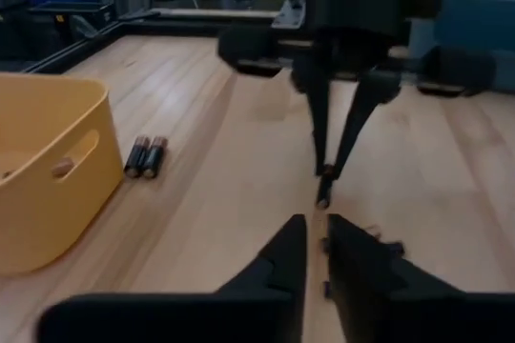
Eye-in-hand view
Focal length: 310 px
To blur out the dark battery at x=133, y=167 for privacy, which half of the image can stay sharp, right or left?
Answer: right
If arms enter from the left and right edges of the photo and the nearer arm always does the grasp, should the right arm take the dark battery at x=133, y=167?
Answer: no
